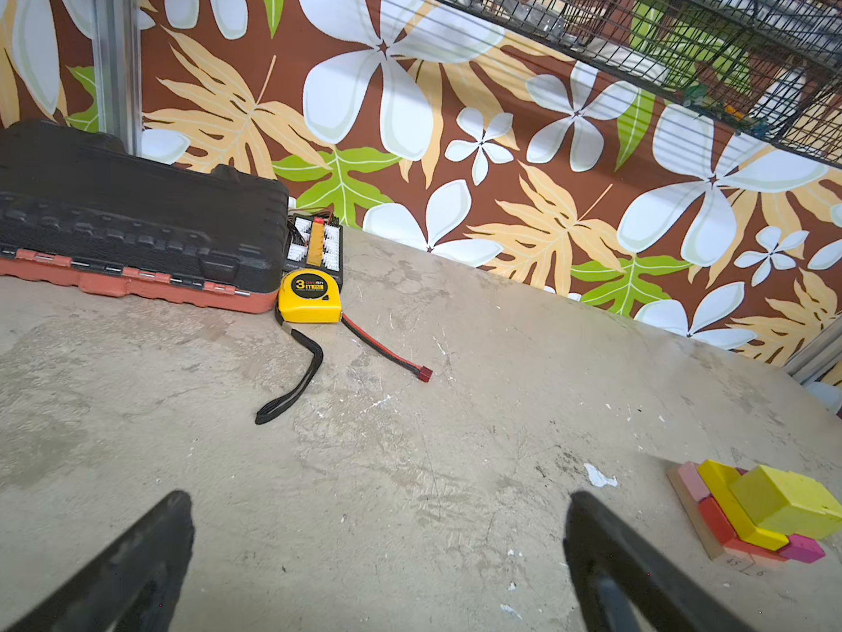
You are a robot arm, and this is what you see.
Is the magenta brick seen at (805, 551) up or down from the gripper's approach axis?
Down
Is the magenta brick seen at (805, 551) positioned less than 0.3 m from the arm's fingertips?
Nope
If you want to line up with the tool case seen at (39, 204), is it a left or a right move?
Left
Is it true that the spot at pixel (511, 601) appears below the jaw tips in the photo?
Yep
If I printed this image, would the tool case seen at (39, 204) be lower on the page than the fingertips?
Nope
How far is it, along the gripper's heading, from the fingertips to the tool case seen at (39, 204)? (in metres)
0.220 m
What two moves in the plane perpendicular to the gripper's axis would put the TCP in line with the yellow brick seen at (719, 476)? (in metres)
Right by 0.283 m, down by 0.172 m
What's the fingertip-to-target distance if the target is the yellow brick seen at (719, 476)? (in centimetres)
36.4 cm
